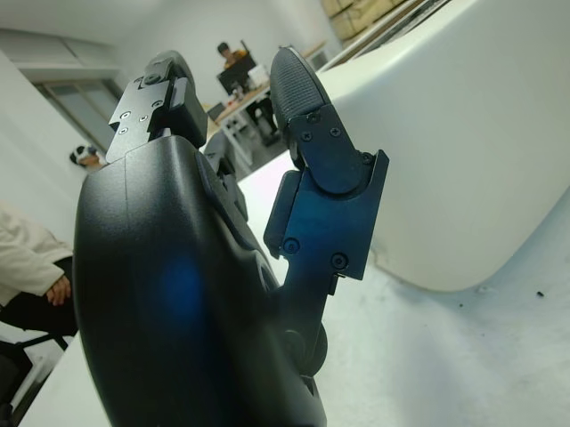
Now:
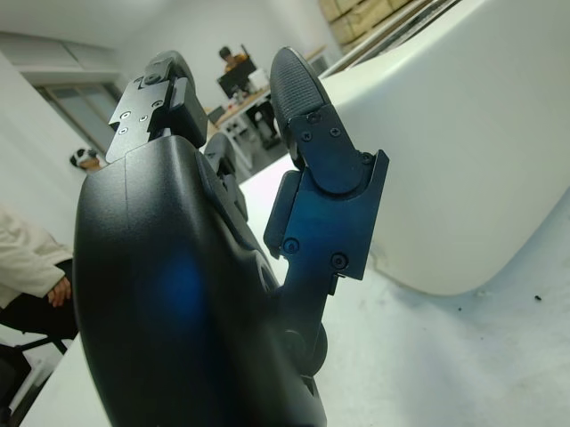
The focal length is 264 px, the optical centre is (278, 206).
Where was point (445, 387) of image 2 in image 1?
[446, 383]
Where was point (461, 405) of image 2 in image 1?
[462, 401]
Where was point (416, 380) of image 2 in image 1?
[417, 376]
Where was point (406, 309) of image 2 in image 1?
[407, 305]
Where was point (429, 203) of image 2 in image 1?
[431, 198]
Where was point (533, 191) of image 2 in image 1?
[536, 186]
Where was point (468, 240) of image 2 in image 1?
[469, 236]
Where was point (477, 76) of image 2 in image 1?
[481, 67]
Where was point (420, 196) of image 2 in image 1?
[422, 190]
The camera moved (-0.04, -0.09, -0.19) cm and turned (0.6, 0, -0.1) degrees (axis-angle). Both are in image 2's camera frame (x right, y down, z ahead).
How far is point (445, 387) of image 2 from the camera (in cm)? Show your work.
Match in image 1: (446, 383)
Lens distortion: small
With the camera's turn undone = (446, 383) rotated by (-0.6, 0, 0.1) degrees = (447, 387)
Parallax in x = 447 - 445 = 2 px, too small to triangulate
Estimated depth ≈ 13.1 cm
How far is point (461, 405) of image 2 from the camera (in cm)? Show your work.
Match in image 1: (462, 401)
Lens distortion: small
With the camera's turn undone = (462, 401) rotated by (-0.6, 0, 0.1) degrees = (463, 406)
Parallax in x = 463 - 461 = 2 px, too small to triangulate
Estimated depth ≈ 12.1 cm
